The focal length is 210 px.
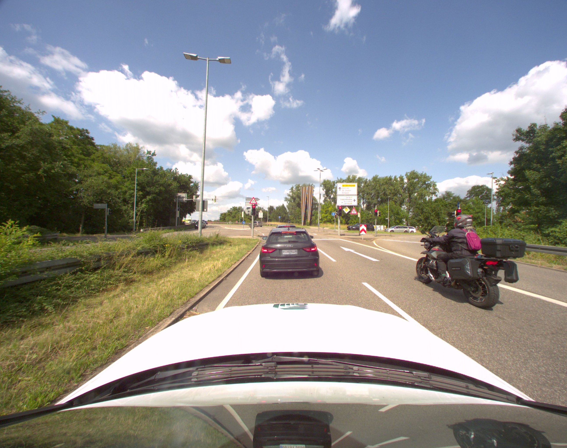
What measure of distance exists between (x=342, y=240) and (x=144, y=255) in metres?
14.2

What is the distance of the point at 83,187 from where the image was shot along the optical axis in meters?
21.7

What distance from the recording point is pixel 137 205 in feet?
105

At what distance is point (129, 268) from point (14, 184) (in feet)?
63.8

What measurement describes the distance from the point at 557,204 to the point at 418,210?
65.4 m

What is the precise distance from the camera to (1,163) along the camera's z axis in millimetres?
15578

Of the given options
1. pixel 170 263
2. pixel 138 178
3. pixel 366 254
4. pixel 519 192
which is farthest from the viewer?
pixel 138 178

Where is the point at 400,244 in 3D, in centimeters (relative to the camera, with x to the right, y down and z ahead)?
(781, 152, 1469)

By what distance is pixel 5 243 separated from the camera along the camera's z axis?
10.4 feet

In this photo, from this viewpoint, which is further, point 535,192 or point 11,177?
point 535,192

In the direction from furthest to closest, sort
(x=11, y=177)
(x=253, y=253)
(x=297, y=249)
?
(x=11, y=177), (x=253, y=253), (x=297, y=249)

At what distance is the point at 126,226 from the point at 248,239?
21509 mm

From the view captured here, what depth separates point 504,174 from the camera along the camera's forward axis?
106 ft

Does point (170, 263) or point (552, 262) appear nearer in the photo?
point (170, 263)

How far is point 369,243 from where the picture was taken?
15133mm

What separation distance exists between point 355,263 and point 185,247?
20.9ft

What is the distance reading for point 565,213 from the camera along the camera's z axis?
16303 millimetres

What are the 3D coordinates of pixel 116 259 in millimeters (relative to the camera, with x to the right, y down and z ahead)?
(-3949, 845, 4898)

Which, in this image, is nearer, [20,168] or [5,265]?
[5,265]

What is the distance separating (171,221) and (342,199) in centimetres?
4029

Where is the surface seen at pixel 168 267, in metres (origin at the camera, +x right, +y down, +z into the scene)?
(-3.39, 1.27, 6.07)

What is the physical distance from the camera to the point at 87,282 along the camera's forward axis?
3863 millimetres

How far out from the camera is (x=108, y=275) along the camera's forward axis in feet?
14.1
